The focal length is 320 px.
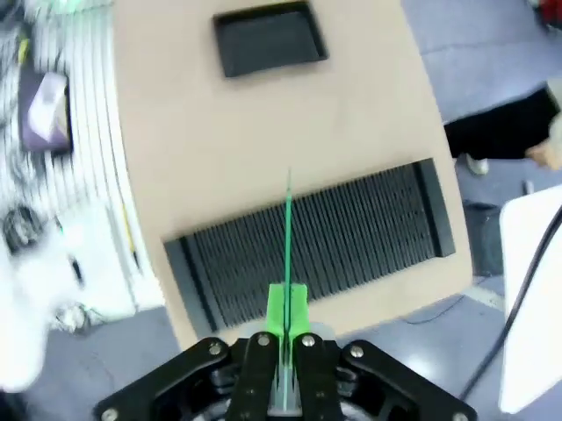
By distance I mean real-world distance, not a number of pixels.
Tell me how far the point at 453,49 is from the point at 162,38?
1.64 meters

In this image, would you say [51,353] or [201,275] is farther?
[51,353]

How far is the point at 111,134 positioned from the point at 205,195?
0.33 meters

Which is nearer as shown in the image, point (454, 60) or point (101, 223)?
point (101, 223)

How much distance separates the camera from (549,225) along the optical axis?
0.59m

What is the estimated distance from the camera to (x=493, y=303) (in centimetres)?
74.1

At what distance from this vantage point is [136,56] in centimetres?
50.8

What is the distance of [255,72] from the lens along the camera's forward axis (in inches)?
20.59

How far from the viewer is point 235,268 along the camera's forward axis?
20.27 inches

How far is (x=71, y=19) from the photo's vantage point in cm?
61.2

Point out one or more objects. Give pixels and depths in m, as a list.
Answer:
- black slotted rack (334, 242): 0.524 m

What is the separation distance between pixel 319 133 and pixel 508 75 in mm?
1801

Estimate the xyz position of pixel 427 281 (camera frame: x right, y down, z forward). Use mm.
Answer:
(283, 123, 555)

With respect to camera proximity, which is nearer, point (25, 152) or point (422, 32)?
point (25, 152)

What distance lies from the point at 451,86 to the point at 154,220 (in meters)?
1.63

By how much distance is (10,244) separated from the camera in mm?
548

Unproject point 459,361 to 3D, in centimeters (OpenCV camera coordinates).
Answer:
(107.7, 86.4, 153.9)

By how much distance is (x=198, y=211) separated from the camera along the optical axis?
52.9 cm
